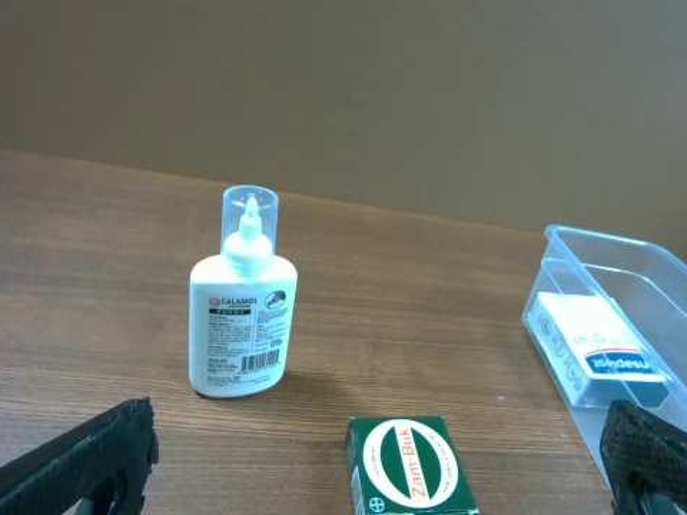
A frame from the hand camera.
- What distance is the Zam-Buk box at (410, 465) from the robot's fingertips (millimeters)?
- 188 mm
